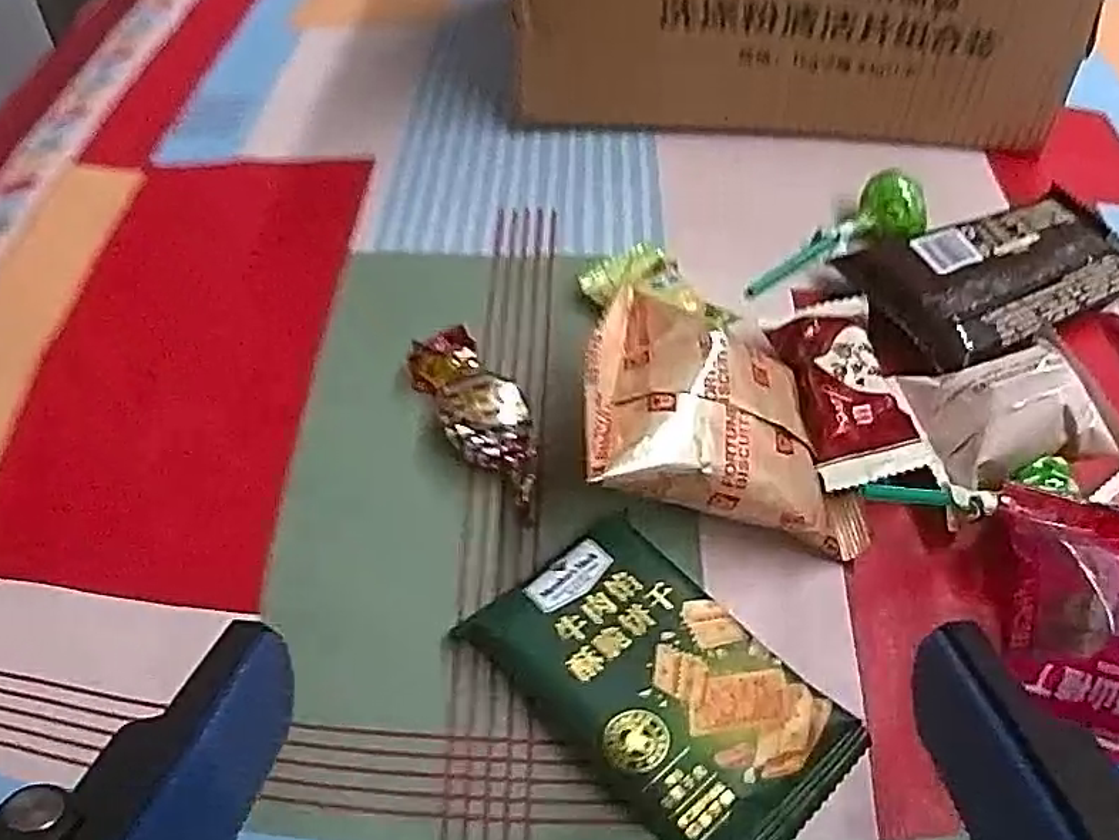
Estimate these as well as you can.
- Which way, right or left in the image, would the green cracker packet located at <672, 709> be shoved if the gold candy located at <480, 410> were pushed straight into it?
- Right
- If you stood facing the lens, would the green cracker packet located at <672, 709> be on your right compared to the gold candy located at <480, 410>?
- No
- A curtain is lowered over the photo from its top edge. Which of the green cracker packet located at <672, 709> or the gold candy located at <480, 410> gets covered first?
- The gold candy
